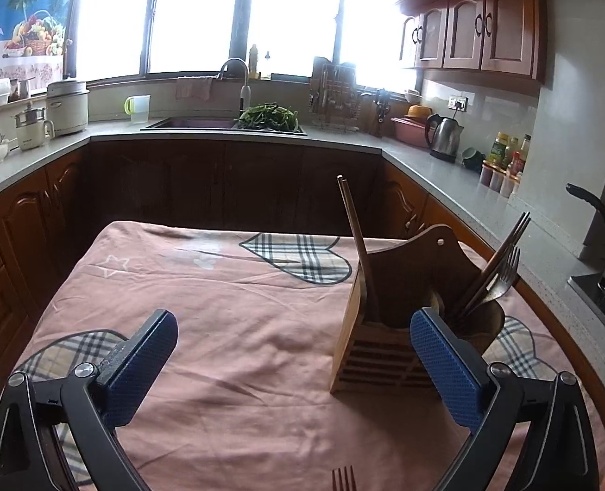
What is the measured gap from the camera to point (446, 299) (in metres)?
0.27

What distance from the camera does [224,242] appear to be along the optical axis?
509 millimetres

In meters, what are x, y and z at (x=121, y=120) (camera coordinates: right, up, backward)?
(-1.133, 0.772, -1.407)

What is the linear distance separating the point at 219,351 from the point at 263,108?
53.71 inches

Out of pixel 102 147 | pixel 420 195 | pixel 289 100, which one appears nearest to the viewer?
pixel 420 195

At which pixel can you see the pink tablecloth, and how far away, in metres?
(230,322), 0.350 metres

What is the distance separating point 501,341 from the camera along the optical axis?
35.1cm

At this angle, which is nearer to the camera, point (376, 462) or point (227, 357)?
point (376, 462)

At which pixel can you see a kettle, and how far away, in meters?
(444, 138), 1.270 meters

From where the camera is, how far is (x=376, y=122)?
5.063ft

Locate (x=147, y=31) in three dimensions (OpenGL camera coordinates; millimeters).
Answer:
(-1067, 1467, -1341)

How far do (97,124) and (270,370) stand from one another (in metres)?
1.80

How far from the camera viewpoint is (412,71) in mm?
1652

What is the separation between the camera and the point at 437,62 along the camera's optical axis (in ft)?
3.63

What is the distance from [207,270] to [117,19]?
218.5 cm

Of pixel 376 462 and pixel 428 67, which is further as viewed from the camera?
pixel 428 67

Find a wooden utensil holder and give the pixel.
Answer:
(391,318)

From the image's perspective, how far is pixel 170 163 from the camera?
1.19 meters

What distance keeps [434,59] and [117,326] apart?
5.337ft

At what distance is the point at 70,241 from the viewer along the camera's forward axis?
3.316 ft
